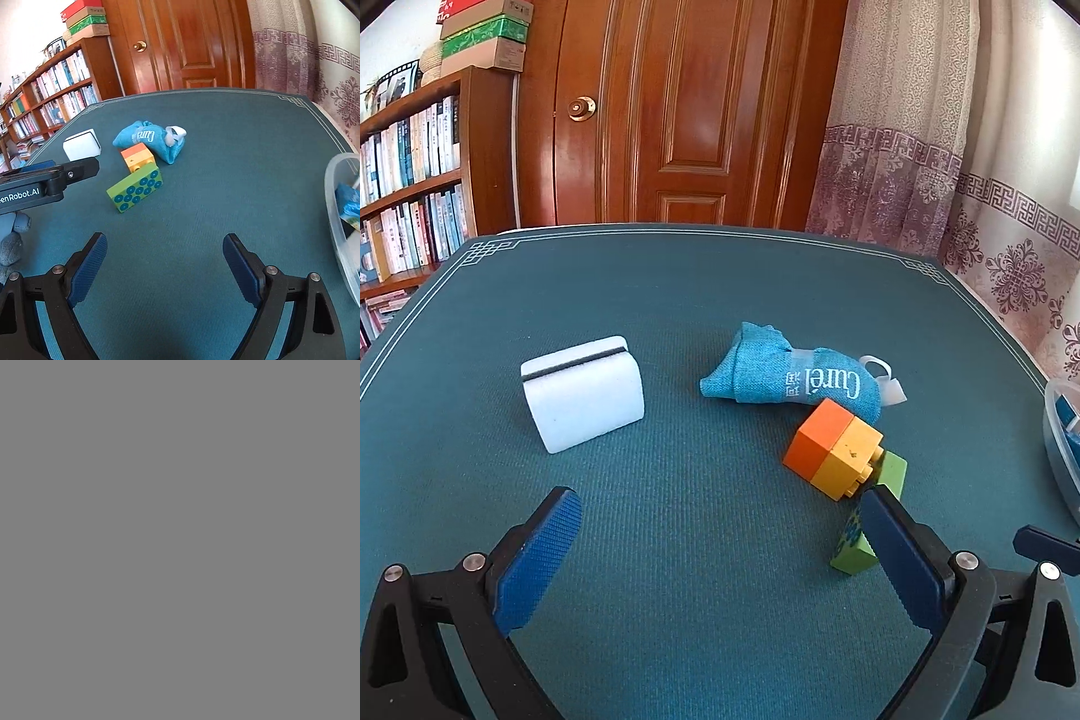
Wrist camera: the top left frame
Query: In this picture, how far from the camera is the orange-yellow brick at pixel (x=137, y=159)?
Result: 0.191 meters
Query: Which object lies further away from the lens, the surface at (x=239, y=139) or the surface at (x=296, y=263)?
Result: the surface at (x=239, y=139)
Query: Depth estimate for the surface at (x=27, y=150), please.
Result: 1.273 meters
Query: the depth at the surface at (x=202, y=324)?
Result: 0.092 meters
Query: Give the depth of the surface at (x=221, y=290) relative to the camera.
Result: 0.110 meters
